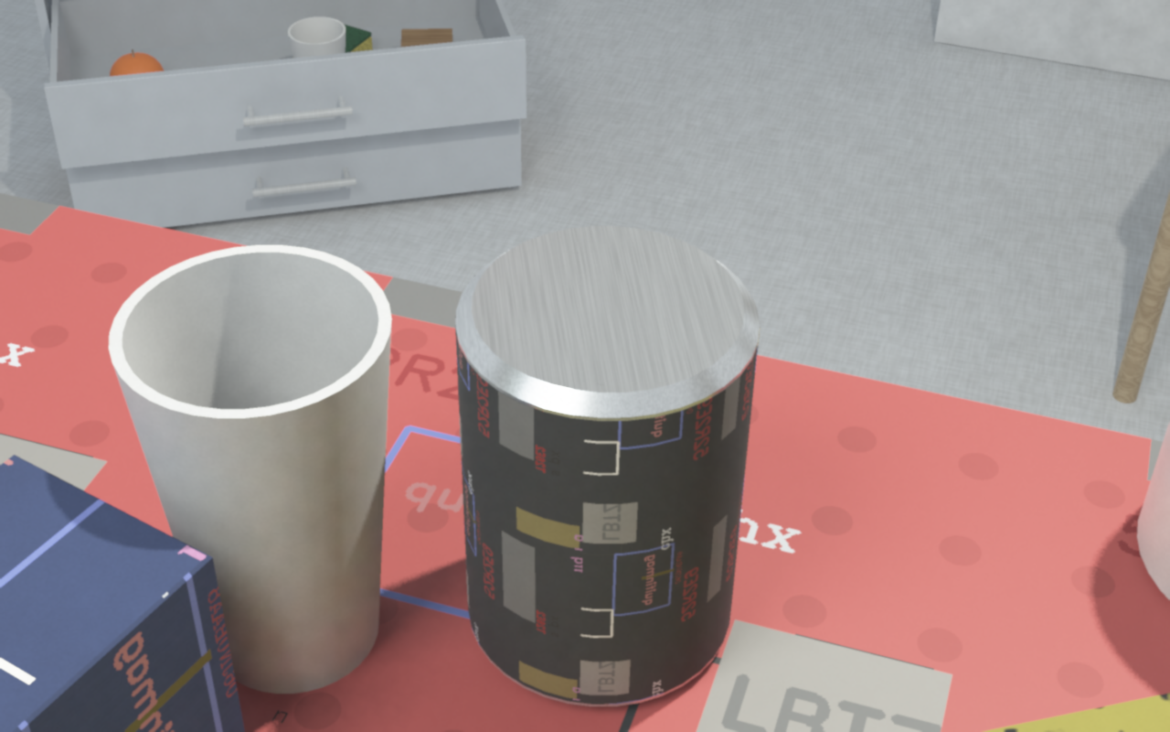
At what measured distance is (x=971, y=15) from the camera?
2.555 metres

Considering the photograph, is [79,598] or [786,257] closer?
[79,598]

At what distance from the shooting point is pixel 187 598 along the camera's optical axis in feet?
1.257

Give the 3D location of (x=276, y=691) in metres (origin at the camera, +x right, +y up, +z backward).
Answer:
(-0.083, -0.087, -0.450)

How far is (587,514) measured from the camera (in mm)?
399

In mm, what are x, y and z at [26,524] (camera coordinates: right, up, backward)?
(-131, -37, -392)

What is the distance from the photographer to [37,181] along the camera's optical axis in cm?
227.4

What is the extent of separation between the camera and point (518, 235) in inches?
86.29

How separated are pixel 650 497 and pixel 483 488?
1.73 inches

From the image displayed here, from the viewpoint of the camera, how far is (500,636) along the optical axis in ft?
1.455

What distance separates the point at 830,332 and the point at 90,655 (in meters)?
1.733

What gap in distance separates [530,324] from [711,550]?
0.250 feet

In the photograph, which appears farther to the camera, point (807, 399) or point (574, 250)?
point (807, 399)

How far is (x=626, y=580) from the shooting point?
0.414m

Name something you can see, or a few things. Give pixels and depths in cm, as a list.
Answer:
- cup (274, 464): 38.7 cm

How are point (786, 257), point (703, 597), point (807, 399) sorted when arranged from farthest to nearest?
point (786, 257) → point (807, 399) → point (703, 597)

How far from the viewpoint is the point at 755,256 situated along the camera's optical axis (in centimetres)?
216.3

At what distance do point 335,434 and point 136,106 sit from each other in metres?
1.723
